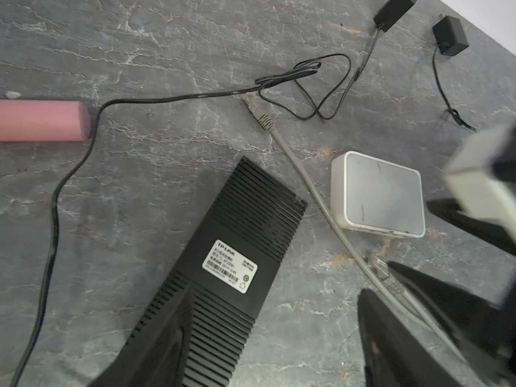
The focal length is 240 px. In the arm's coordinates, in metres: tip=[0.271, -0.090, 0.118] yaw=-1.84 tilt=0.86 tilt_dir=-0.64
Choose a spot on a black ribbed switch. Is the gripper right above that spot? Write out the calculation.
Black ribbed switch: pixel (237, 224)
Going straight down, the gripper lands at: (220, 285)
Offset right in the picture ≈ 0.011 m
Offset up in the picture ≈ 0.039 m
Picture right, in the arm's axes = (cos(yaw), sin(yaw)) = (cos(-1.84), sin(-1.84)) = (-0.266, -0.964)
Picture up, in the arm's axes = (-sin(yaw), cos(yaw)) = (0.964, -0.266)
Move = offset right * picture right + offset up * picture up = 0.011 * (-0.266, -0.964) + 0.039 * (0.964, -0.266) = (0.035, -0.021) m
New position = tip + move = (0.271, -0.090) + (0.035, -0.021) = (0.306, -0.111) m
Distance to move = sqrt(0.035^2 + (-0.021)^2) = 0.041 m
Lined up (within 0.02 m)? 0.041 >= 0.02, so no
